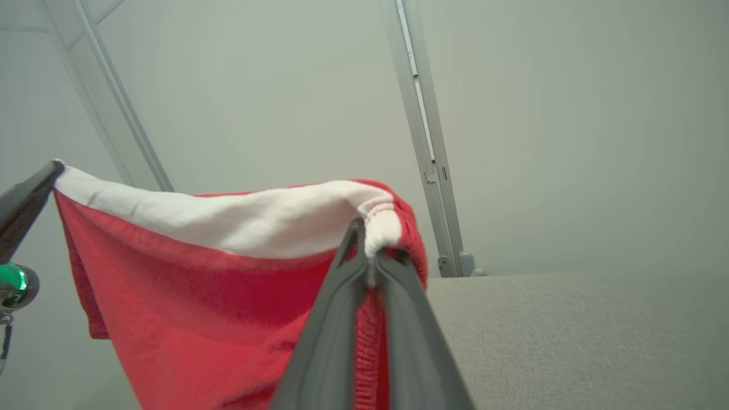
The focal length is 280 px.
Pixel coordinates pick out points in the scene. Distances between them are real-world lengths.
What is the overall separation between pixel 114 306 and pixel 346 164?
26.78 inches

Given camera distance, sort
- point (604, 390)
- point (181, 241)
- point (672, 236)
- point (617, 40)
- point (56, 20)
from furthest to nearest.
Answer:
1. point (56, 20)
2. point (672, 236)
3. point (617, 40)
4. point (604, 390)
5. point (181, 241)

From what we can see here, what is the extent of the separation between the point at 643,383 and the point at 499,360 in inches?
5.45

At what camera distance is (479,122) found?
2.214 ft

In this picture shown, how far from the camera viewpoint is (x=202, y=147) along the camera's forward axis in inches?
38.59

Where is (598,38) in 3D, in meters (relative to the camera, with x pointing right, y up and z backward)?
(0.471, 0.332, -0.540)

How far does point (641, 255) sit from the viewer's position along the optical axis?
25.75 inches

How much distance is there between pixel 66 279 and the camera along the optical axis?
2.533 ft

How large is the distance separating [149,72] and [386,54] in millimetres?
838

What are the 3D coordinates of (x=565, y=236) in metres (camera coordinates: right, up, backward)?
(0.509, -0.082, -0.700)

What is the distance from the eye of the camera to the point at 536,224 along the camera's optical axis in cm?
71.5

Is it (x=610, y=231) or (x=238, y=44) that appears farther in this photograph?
(x=238, y=44)

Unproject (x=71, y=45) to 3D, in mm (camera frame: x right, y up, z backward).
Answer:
(-1085, 587, -975)

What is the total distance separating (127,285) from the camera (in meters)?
0.181

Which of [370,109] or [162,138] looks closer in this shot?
[370,109]

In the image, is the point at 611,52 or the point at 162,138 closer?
the point at 611,52

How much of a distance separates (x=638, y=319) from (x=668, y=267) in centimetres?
48.5

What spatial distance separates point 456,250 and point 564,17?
596 millimetres

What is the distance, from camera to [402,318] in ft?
0.215

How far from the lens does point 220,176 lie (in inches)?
39.42

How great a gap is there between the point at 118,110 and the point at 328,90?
2.789ft

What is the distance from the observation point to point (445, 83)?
2.195 feet

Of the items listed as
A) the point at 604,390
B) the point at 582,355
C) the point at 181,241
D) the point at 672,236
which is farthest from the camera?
the point at 672,236
